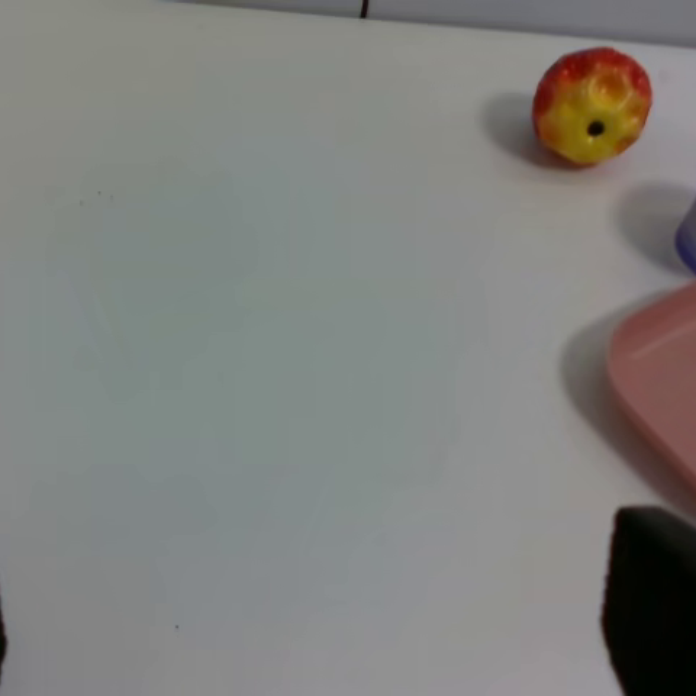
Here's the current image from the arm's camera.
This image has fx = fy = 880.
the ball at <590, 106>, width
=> 6.3 centimeters
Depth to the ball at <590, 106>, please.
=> 48.9 centimeters
